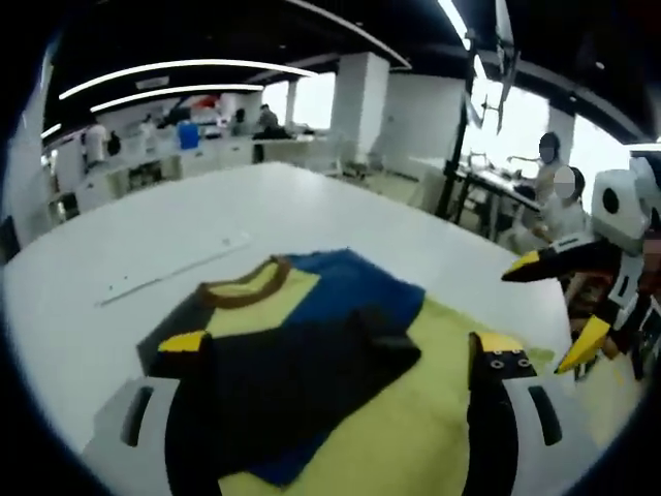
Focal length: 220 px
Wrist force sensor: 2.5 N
Q: Which is further off, the spot at pixel x=383, y=113 or the garment at x=294, y=346?
A: The spot at pixel x=383, y=113.
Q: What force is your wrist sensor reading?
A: 2.5 N
Q: Where along the depth axis is the spot at pixel x=353, y=275, counting from the camera? Give it in mm.
A: ~299 millimetres.
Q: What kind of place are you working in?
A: An open office or lab
Q: What is the depth value of the spot at pixel x=373, y=130? Give it in mm.
A: ~3967 millimetres.
Q: Compare the yellow-green template cloth at x=439, y=413 with the spot at pixel x=454, y=363: which one is closer to the camera?
A: The yellow-green template cloth at x=439, y=413.
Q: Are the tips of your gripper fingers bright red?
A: No, the tips of my gripper fingers are yellow.
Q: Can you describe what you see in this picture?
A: A shirt with yellow, blue and dark sections lies partly folded on a white table in front of my gripper, with another robot gripper to the right and people in a bright office-like room behind.
